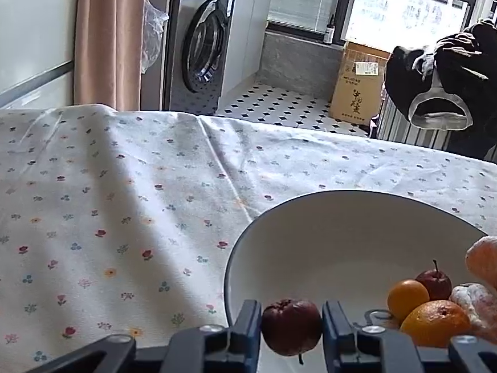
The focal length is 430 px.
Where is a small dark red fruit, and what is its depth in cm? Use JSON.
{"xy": [291, 326], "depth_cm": 13.7}
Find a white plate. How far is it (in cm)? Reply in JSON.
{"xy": [333, 229], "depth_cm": 28.3}
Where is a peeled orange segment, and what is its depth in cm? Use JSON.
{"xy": [487, 320], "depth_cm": 21.6}
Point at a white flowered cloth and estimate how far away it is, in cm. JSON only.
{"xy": [42, 201], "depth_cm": 28.2}
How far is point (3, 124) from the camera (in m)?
0.363
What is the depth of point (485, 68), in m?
1.036
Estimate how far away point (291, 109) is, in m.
2.493
